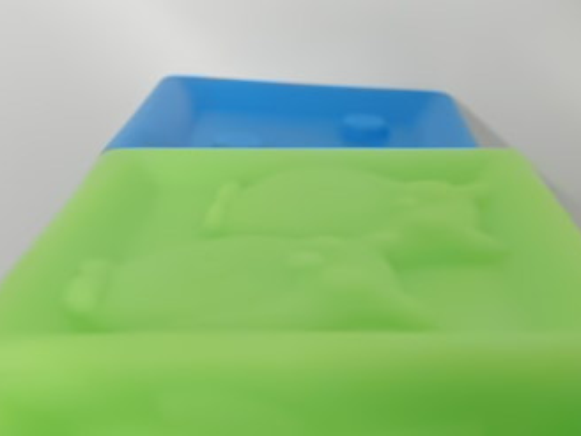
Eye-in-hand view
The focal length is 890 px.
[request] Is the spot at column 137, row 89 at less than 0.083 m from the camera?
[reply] No.
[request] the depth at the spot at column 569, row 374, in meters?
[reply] 0.070 m.
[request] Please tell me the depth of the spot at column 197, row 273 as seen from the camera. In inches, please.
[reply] Its depth is about 3.1 in.
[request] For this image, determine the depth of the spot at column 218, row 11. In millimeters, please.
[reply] It's roughly 155 mm from the lens.
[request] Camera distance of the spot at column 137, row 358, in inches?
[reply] Roughly 2.7 in from the viewpoint.
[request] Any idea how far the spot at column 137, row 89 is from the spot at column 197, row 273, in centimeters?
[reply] 8.8 cm
